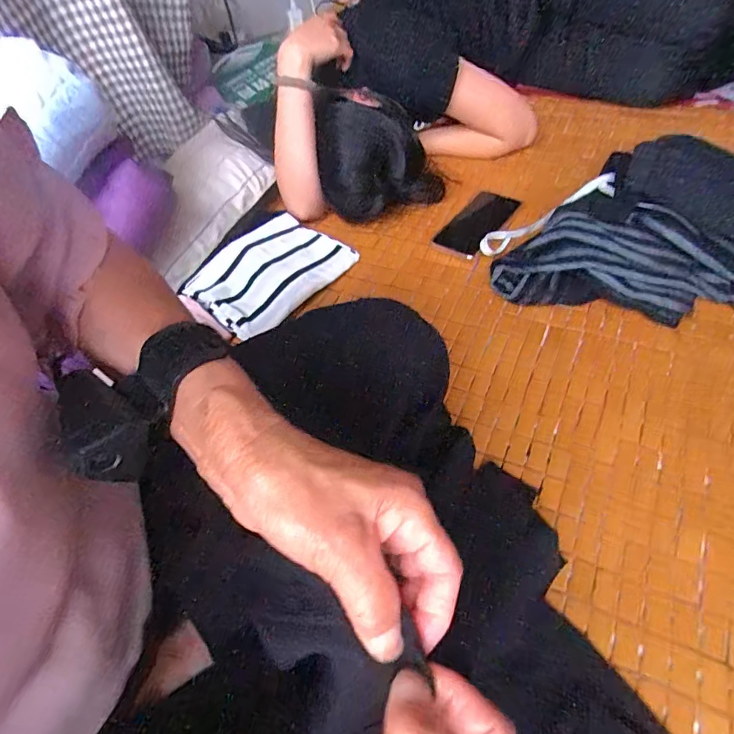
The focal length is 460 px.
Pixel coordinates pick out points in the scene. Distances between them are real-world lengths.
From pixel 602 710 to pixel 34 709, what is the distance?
372mm

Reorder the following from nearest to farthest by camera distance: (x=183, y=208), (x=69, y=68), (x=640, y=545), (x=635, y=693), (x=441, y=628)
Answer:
1. (x=441, y=628)
2. (x=635, y=693)
3. (x=640, y=545)
4. (x=69, y=68)
5. (x=183, y=208)

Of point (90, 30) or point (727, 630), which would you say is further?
point (90, 30)

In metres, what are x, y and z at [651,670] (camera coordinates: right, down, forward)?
(0.223, 0.238, 0.362)

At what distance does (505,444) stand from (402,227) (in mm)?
402

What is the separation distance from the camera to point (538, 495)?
454mm

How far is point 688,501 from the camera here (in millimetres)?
444

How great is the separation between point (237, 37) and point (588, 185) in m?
1.29

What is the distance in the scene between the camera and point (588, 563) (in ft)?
1.36

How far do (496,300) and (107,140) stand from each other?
526mm

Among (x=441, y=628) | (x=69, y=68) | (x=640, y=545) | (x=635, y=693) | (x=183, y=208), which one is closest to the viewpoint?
(x=441, y=628)

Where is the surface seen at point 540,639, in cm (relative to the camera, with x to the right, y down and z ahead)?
(14.3, 22.5, 38.1)

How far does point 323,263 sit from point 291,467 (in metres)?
0.52

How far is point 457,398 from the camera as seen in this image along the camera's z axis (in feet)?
1.77

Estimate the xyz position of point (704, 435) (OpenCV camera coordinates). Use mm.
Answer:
(356, 73, 486)

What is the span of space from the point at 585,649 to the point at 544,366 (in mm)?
298

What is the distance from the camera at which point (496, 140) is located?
82.9 centimetres

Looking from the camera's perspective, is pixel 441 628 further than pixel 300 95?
No

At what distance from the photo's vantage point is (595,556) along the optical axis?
0.42m

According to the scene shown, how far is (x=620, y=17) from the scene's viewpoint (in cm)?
134.6

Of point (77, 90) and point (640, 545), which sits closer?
point (640, 545)

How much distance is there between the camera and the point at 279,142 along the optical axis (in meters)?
0.73

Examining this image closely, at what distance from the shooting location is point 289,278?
659 millimetres
